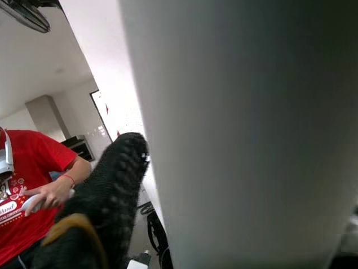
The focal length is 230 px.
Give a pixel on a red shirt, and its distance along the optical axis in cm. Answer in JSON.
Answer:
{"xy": [26, 185], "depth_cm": 89.7}

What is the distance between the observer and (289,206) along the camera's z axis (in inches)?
1.94

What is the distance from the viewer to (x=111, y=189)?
6.7 centimetres

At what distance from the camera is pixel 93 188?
6.7 cm

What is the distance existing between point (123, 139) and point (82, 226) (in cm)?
3.4

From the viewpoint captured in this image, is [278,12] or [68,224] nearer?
[278,12]

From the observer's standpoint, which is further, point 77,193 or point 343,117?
point 77,193

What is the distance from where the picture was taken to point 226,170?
0.156 ft

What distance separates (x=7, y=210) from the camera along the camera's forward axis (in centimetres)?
84.9

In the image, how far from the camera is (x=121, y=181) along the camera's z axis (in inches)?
2.78

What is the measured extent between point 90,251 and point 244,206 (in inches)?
1.69

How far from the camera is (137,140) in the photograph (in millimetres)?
89

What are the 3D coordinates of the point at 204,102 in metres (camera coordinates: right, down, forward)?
(0.005, -0.006, 0.045)

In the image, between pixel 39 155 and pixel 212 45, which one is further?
pixel 39 155

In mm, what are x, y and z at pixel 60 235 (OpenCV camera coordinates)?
(-32, 27, 62)

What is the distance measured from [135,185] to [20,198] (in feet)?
3.292

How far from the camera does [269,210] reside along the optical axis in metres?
0.049
